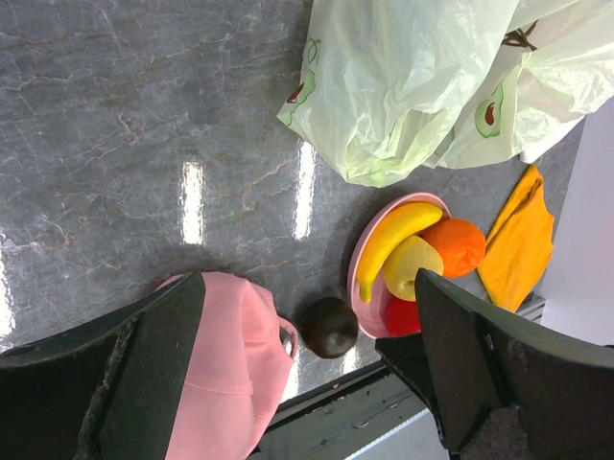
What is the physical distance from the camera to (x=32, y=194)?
0.25 meters

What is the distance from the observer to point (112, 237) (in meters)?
0.29

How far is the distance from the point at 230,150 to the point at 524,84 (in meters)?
0.26

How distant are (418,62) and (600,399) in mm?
265

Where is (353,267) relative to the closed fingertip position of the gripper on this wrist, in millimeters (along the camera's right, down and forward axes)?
(48, 23, 274)

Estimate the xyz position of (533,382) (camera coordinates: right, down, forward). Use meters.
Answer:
(0.041, 0.028, 0.069)

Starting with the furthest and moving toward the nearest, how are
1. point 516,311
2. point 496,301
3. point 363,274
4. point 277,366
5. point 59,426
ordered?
1. point 516,311
2. point 496,301
3. point 363,274
4. point 277,366
5. point 59,426

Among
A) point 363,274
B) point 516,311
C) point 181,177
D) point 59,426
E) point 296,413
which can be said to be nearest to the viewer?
point 59,426

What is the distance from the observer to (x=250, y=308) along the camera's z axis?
325mm

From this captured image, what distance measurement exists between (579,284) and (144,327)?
40.42 inches

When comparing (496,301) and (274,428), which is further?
(496,301)

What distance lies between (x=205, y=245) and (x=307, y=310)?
0.482ft

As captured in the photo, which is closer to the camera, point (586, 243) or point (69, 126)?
point (69, 126)

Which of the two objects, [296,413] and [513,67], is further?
[296,413]

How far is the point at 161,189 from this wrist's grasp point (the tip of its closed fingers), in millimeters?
198

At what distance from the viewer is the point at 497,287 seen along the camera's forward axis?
70.3cm

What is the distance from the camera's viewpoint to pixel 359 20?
28.9 centimetres

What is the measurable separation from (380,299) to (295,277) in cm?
14.8

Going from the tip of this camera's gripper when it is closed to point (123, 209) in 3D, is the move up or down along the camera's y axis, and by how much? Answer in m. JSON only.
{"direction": "up", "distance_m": 0.035}

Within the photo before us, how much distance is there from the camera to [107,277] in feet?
0.96

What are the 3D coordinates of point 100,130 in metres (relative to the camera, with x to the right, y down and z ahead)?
(-0.149, -0.071, 0.263)

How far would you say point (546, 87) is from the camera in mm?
322

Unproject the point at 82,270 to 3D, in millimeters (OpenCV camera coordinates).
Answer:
(-172, 30, 279)

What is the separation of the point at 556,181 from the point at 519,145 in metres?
0.54

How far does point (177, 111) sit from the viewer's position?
0.29m

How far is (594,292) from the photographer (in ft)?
2.78

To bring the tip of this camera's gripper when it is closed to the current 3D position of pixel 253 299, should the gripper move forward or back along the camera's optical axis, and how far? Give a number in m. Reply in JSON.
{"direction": "forward", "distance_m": 0.173}
